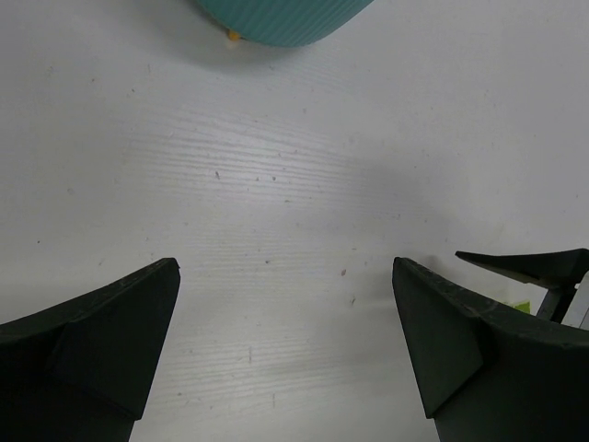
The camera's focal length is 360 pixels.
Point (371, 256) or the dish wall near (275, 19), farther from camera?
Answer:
Point (371, 256)
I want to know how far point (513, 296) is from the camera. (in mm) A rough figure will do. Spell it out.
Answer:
Four hundred sixteen millimetres
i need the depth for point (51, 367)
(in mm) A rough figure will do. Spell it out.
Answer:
Seventy-five millimetres
